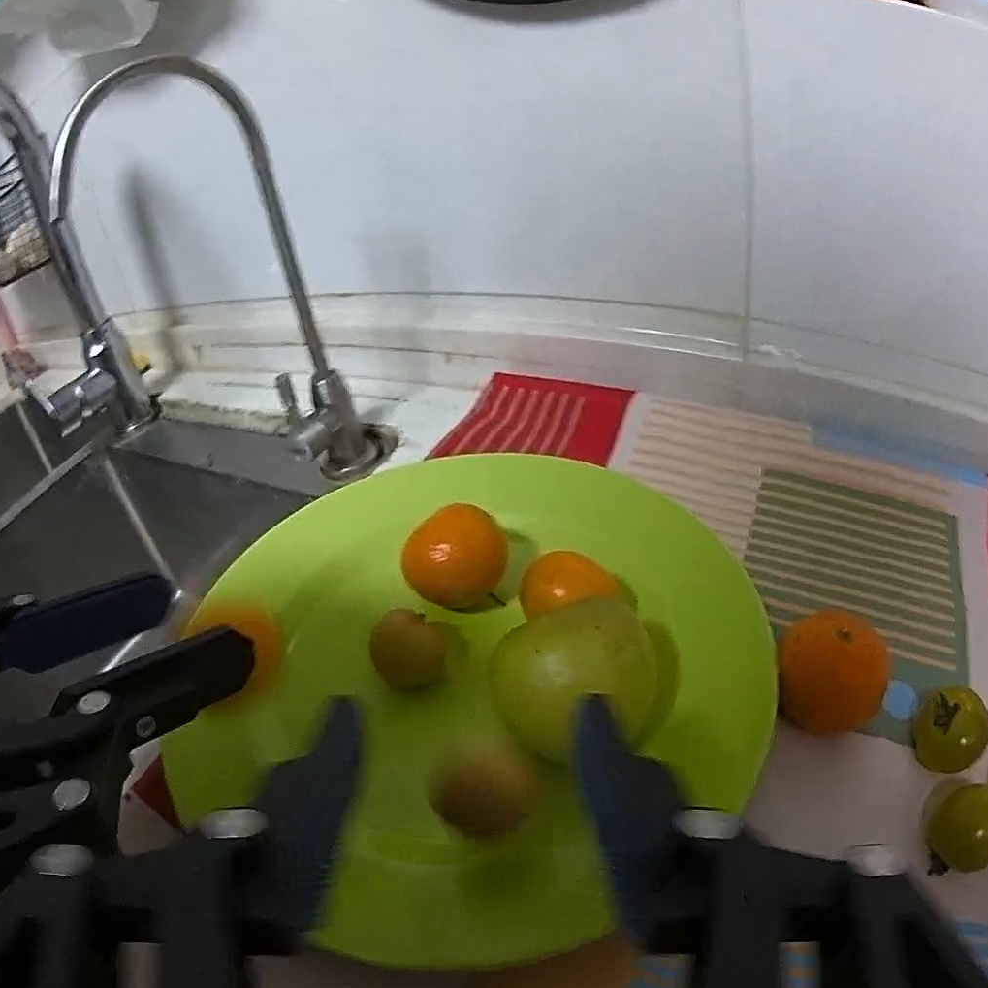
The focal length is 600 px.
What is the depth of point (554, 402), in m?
0.326
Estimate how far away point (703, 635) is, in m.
0.194
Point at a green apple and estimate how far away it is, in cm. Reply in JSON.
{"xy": [577, 673], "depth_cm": 15.7}
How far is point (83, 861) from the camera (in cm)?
6.2
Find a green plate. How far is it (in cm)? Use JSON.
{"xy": [711, 560], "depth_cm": 21.3}
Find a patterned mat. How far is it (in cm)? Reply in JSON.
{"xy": [858, 542], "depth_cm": 22.7}
